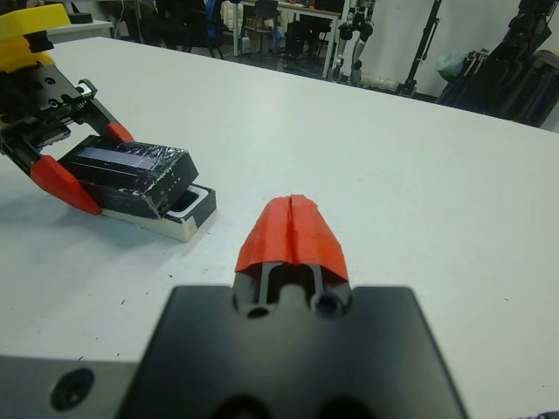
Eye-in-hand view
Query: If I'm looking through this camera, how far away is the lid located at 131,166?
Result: Around 7.3 in.
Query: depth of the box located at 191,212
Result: Around 7.9 in.
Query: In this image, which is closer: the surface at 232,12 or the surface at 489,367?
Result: The surface at 489,367.
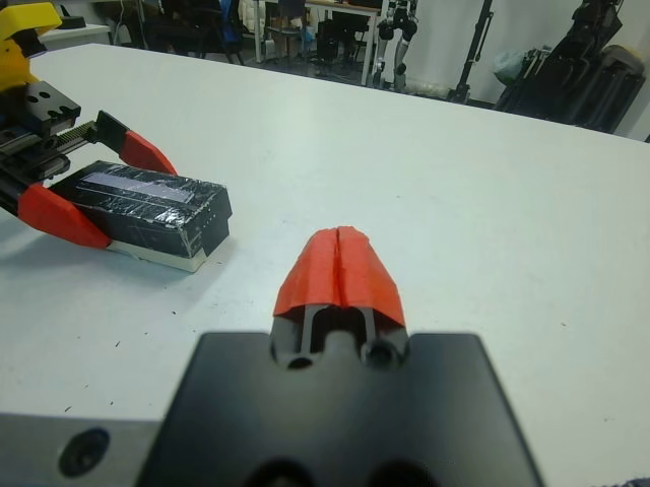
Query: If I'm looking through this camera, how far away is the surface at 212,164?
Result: Around 12.5 in.
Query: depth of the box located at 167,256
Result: Around 7.7 in.
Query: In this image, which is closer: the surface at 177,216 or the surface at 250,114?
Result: The surface at 177,216.
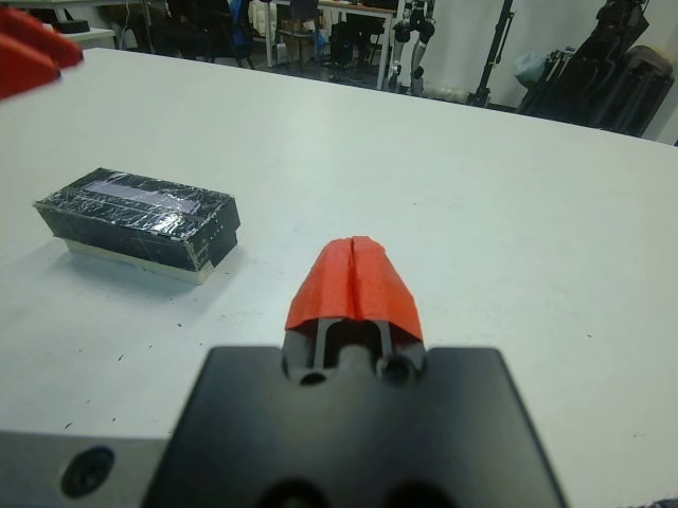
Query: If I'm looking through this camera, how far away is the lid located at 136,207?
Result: Around 7.6 in.
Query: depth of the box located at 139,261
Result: Around 8.0 in.
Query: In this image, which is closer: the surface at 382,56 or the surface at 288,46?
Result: The surface at 382,56.
